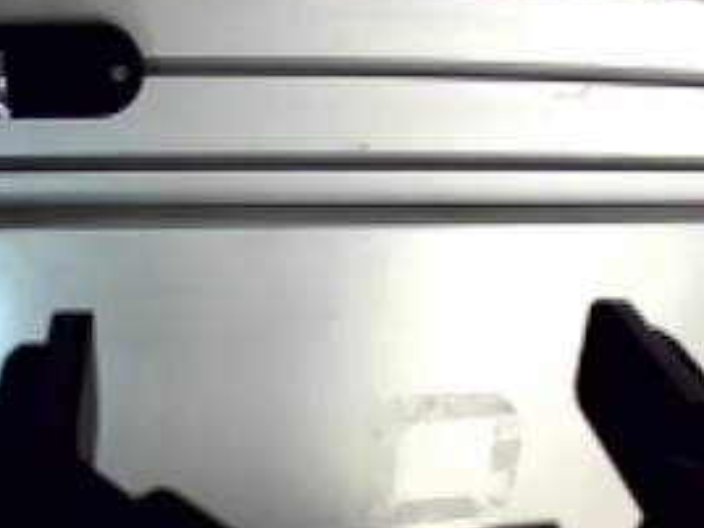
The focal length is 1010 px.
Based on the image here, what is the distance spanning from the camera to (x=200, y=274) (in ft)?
1.697

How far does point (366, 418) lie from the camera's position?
1.912ft

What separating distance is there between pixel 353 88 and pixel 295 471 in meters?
0.232

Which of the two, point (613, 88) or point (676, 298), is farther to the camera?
point (676, 298)

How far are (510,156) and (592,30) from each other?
0.081 m

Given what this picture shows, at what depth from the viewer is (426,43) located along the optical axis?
497 millimetres

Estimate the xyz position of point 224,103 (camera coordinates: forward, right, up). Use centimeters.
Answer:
(49.0, -6.2, 7.9)

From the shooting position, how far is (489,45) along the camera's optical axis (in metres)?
0.504

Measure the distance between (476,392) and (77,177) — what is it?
26.2 centimetres

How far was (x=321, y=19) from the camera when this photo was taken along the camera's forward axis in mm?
481

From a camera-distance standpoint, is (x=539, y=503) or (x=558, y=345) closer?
(x=558, y=345)

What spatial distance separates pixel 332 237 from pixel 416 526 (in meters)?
0.214

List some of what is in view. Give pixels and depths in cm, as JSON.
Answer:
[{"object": "slotted table", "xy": [424, 119], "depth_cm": 51.5}, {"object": "small black oval holder", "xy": [32, 74], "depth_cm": 44.3}]

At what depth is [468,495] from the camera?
2.057ft

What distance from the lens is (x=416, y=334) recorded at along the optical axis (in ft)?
1.847

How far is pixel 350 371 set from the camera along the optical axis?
0.566 m

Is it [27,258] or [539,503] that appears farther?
[539,503]

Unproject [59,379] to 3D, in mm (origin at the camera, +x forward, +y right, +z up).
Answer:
(136, -41, -16)
